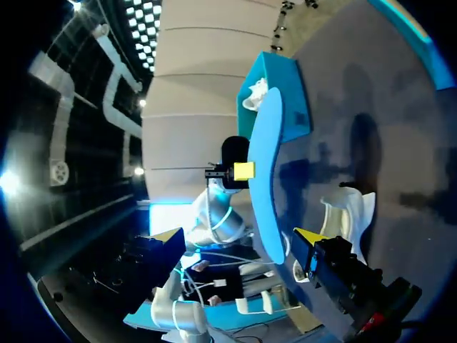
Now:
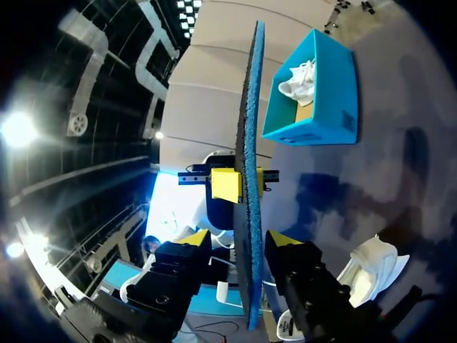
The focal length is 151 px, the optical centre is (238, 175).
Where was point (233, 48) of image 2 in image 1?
[196, 73]
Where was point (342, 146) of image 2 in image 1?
[302, 137]
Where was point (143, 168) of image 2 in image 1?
[131, 207]
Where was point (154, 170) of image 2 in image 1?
[142, 207]
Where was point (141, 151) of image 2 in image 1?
[125, 191]
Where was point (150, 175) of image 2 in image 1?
[140, 212]
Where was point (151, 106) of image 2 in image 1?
[125, 144]
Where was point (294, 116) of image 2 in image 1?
hidden
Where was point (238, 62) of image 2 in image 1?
[203, 85]
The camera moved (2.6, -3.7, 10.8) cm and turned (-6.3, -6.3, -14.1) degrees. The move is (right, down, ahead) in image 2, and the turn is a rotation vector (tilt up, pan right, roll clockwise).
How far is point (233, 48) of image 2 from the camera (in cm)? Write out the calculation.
Same point in image 1: (196, 73)
Lens distortion: too large to triangulate
Depth ≈ 151.7 cm
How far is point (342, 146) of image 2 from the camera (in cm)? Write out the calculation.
Same point in image 1: (302, 137)
Lens distortion: too large to triangulate
Depth ≈ 31.7 cm
